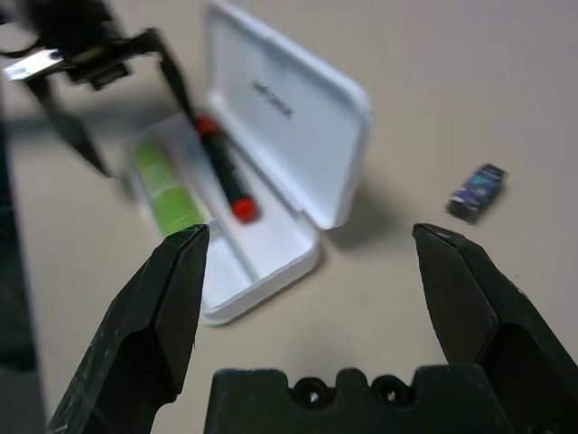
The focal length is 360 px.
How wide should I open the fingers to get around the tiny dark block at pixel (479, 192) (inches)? Around 0.8in.
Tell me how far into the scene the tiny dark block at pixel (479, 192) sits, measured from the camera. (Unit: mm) Around 226mm.
